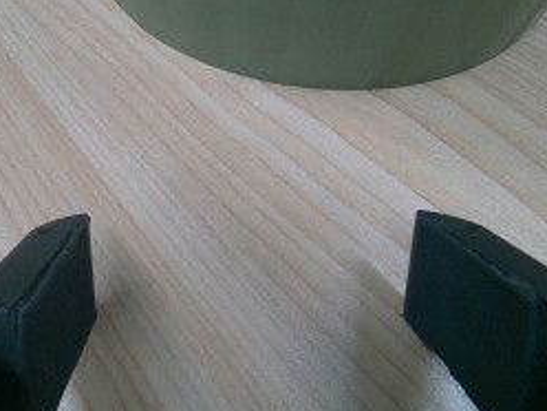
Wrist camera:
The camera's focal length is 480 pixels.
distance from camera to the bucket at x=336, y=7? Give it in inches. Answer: 4.5
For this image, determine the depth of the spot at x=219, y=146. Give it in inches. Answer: 5.0
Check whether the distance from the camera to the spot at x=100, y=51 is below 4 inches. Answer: No.
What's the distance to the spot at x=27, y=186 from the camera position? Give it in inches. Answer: 4.5
